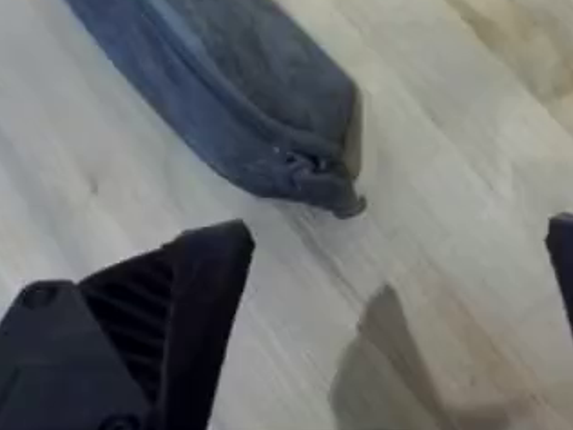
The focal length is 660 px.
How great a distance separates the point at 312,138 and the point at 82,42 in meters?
0.184

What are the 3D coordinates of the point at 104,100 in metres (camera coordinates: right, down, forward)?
(-0.102, -0.066, 0.398)

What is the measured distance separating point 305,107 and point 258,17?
0.053m

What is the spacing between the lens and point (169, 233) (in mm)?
370

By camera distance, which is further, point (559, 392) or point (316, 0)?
point (316, 0)

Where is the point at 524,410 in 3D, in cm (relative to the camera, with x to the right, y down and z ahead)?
(10.8, 8.9, 29.1)

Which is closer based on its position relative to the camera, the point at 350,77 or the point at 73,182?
the point at 350,77

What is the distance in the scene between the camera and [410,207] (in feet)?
1.067

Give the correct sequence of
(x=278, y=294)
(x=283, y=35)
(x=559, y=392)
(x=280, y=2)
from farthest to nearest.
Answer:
(x=280, y=2) > (x=278, y=294) > (x=283, y=35) > (x=559, y=392)

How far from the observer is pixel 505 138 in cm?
31.3

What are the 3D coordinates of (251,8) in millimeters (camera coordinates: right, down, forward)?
(-16, -98, 316)

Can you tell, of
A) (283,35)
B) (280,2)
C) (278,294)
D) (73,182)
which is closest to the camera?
(283,35)

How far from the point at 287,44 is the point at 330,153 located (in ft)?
0.183

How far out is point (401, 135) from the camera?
0.333 metres

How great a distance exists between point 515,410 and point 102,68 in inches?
11.54

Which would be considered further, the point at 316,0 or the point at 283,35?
the point at 316,0

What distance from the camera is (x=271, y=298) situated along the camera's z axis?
0.344 m

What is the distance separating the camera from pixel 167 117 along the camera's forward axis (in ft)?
1.111

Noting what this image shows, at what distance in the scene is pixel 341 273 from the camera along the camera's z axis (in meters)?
0.332

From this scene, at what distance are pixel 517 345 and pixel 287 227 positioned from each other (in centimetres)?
12.9

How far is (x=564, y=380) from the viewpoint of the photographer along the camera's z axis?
0.942 ft

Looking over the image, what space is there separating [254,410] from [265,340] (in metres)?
0.034

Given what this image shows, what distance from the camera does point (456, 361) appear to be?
306 millimetres
